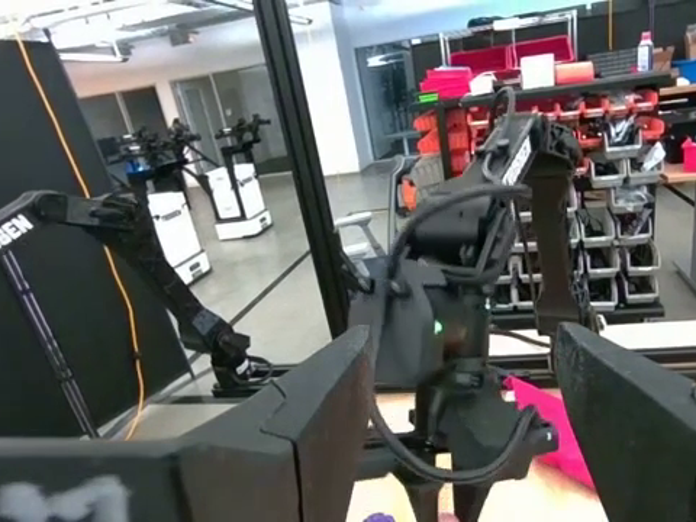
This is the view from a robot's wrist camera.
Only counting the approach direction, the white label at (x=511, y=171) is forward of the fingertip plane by 320 millimetres.
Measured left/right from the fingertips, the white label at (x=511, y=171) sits 71 millimetres to the right.
